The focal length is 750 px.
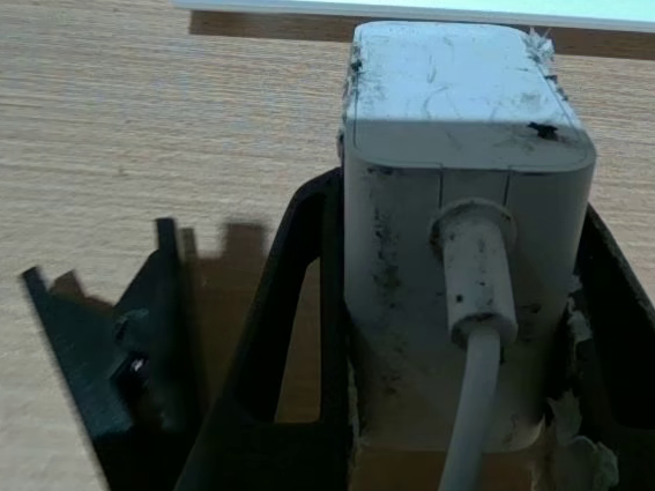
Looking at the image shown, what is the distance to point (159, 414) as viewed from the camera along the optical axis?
5.49 inches

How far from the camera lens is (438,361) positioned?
9.9 cm

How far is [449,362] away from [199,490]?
0.038m

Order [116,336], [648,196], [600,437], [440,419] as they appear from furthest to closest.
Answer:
1. [648,196]
2. [116,336]
3. [440,419]
4. [600,437]

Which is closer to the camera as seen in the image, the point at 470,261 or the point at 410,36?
the point at 470,261

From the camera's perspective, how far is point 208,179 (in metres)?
0.173

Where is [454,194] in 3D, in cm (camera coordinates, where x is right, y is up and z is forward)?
(1.5, 0.6, 8.6)

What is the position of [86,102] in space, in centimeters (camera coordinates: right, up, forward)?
(-5.7, 3.4, 18.0)

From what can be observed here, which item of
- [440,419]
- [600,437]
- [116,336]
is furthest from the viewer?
[116,336]

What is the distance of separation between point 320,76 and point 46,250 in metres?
0.076

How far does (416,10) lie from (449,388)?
0.333ft

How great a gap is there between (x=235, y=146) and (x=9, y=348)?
0.213 ft

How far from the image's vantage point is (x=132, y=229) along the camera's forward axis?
0.546ft

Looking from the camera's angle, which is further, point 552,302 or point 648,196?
point 648,196

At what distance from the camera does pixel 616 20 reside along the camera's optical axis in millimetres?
172

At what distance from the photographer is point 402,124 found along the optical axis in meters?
0.091

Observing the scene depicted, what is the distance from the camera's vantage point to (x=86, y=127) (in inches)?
6.98

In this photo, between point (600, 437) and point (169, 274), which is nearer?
point (600, 437)

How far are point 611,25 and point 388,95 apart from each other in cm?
10.3

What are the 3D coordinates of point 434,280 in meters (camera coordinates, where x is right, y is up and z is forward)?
(0.014, -0.004, 0.093)

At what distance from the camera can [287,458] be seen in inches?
3.08

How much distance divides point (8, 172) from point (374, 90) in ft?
0.351

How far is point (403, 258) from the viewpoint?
0.092 meters
